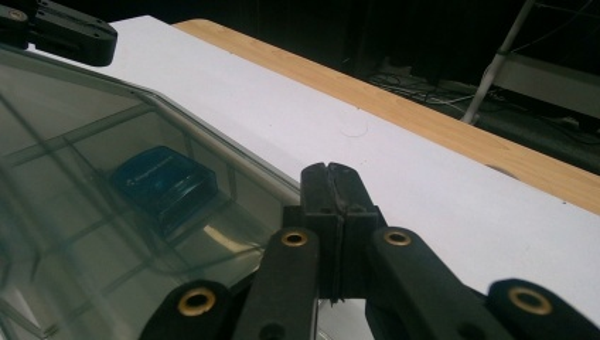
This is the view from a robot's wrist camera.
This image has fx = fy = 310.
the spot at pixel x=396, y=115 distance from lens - 372 mm.
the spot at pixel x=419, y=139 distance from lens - 303 mm.
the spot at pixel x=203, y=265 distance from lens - 187 mm.
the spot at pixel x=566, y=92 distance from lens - 1262 mm.
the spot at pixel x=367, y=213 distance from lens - 80 mm.
